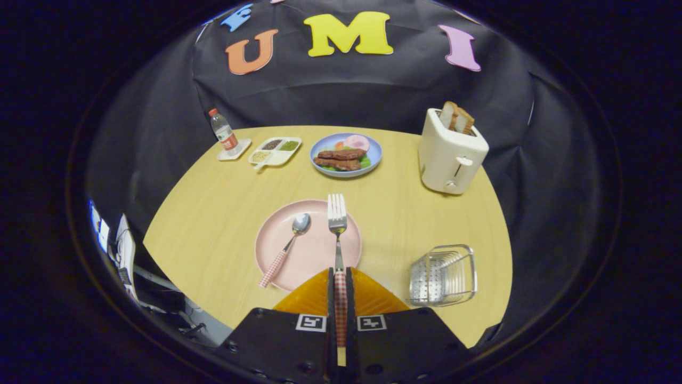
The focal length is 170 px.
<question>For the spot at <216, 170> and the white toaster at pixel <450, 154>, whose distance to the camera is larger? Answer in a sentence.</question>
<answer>Between the spot at <216, 170> and the white toaster at pixel <450, 154>, the greater distance from the camera belongs to the spot at <216, 170>.</answer>
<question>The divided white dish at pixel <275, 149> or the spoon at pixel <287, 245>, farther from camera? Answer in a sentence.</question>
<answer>In this photo, of the divided white dish at pixel <275, 149> and the spoon at pixel <287, 245>, the more distant one is the divided white dish.</answer>
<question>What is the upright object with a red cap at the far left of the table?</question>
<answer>It is a small bottle with a label.</answer>
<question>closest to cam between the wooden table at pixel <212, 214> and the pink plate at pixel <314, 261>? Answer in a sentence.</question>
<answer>The nearer to the camera, of the wooden table at pixel <212, 214> and the pink plate at pixel <314, 261>, is the pink plate.</answer>
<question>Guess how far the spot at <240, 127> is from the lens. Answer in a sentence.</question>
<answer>The camera is separated from the spot at <240, 127> by 0.773 m.</answer>
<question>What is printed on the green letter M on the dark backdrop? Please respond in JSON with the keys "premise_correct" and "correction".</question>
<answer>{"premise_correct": false, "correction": "The letter M on the dark backdrop is yellow, not green."}</answer>
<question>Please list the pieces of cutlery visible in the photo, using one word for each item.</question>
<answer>Fork, spoon</answer>
